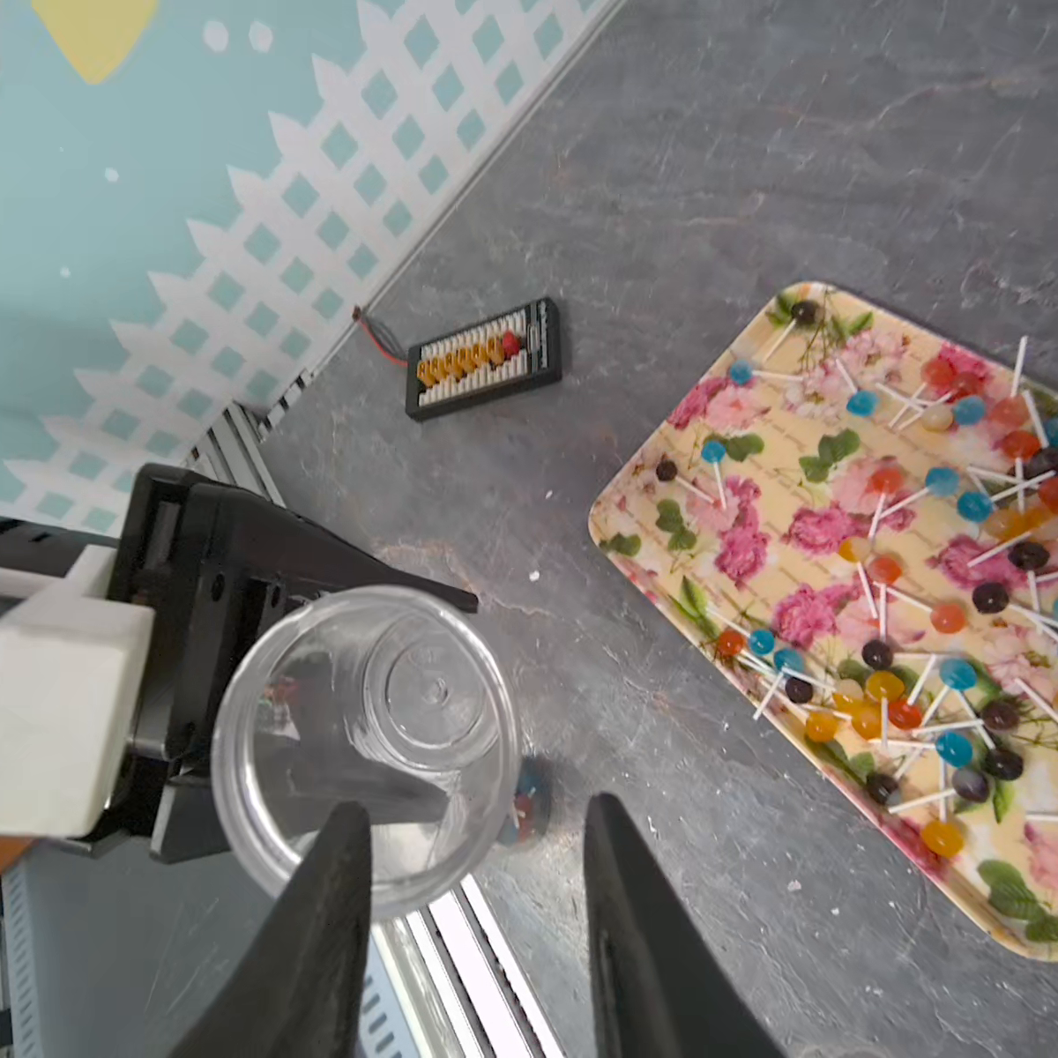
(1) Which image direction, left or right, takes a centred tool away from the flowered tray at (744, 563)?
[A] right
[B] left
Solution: B
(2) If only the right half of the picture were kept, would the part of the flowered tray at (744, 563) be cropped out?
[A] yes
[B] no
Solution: B
